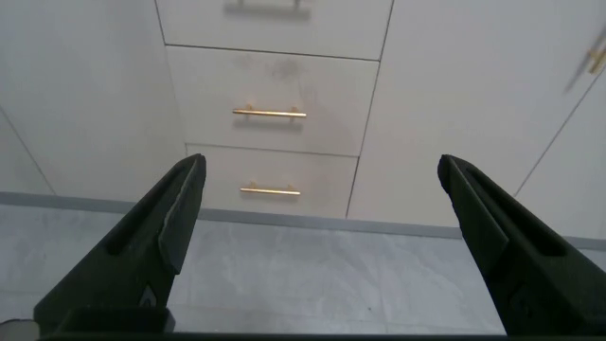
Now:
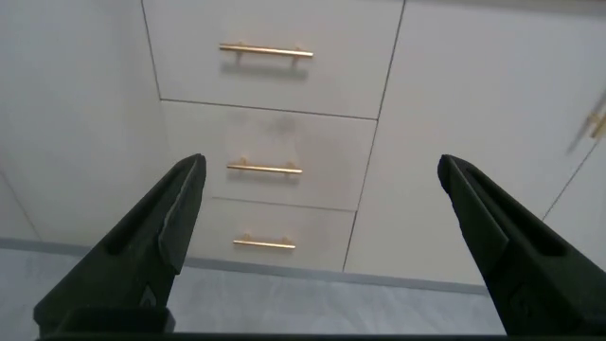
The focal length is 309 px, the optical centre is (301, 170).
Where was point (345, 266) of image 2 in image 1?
[348, 212]
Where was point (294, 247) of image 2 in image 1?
[299, 194]
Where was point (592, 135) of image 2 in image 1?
[591, 71]
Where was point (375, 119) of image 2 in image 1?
[377, 60]
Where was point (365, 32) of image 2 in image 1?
out of view
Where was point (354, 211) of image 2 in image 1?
[357, 157]
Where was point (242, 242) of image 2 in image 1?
[249, 192]
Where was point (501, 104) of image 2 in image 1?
[501, 41]
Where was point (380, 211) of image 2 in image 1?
[381, 157]
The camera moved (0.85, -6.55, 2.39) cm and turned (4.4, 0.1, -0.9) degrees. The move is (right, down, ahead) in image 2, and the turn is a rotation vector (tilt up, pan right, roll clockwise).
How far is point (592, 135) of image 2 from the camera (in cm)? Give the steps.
In image 1: (591, 71)
Lens distortion: small
Without the rotation = (591, 71) rotated by (-4.4, -0.1, 0.9) degrees = (585, 101)
Disparity in y = 101 - 135 = -34 px
Pixels from centre = 101 - 170 = -69 px
Depth = (focal length * move down - pixels from centre * move ahead) / disparity = (309 * (-6.55) - (-69) * 2.39) / (-34) = (-2023.95 - (-164.91)) / (-34) = -1859.04 / (-34) = 54.7 cm
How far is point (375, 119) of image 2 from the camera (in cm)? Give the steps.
In image 1: (377, 60)
Lens distortion: small
Without the rotation = (377, 60) rotated by (-4.4, -0.1, 0.9) degrees = (376, 87)
Disparity in y = 87 - 119 = -32 px
Pixels from centre = 87 - 170 = -83 px
Depth = (focal length * move down - pixels from centre * move ahead) / disparity = (309 * (-6.55) - (-83) * 2.39) / (-32) = (-2023.95 - (-198.37)) / (-32) = -1825.58 / (-32) = 57.0 cm
